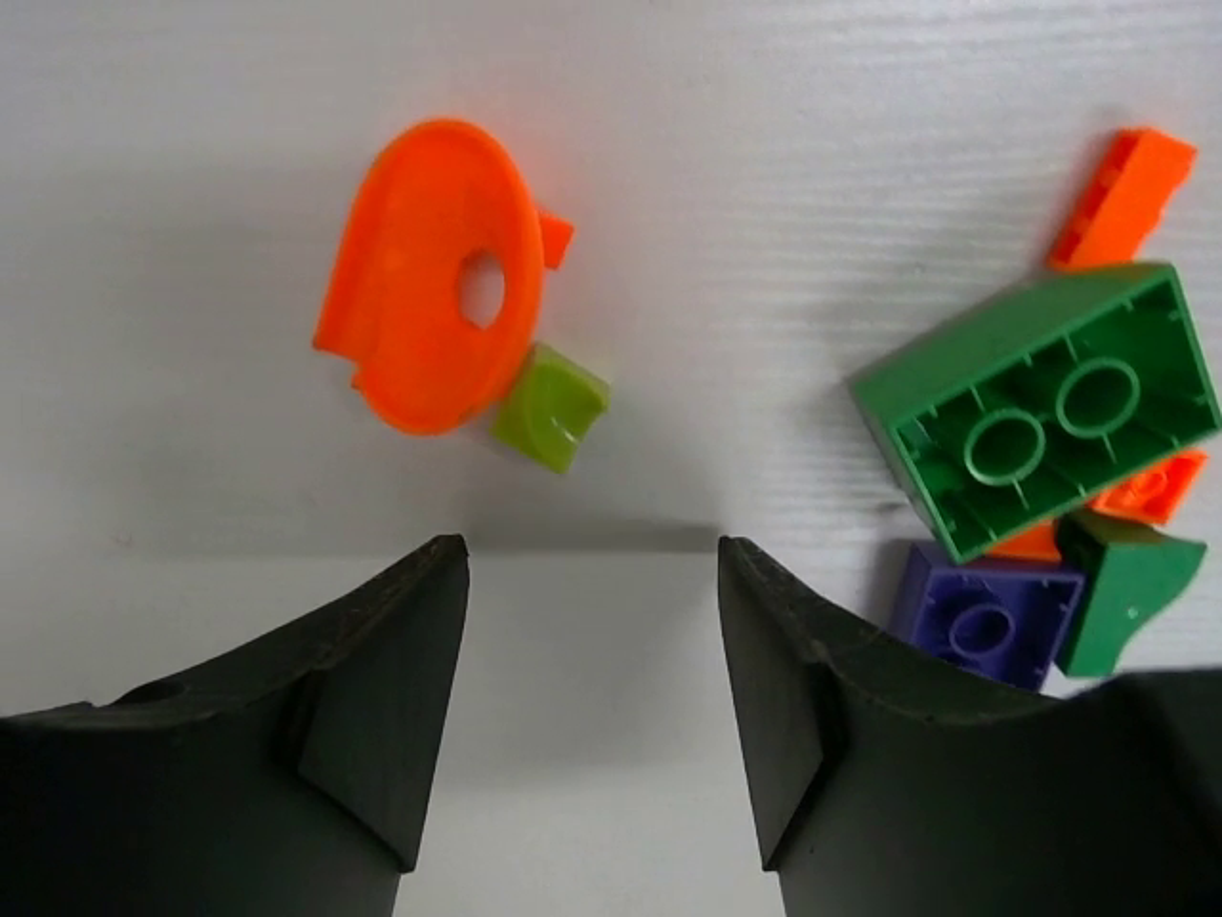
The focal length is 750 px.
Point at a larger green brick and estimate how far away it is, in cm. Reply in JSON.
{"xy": [1072, 383], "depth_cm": 12.0}
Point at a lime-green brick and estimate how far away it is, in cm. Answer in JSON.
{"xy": [558, 400], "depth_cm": 13.4}
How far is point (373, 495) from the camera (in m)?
0.152
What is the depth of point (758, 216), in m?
0.130
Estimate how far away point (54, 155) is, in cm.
12.6
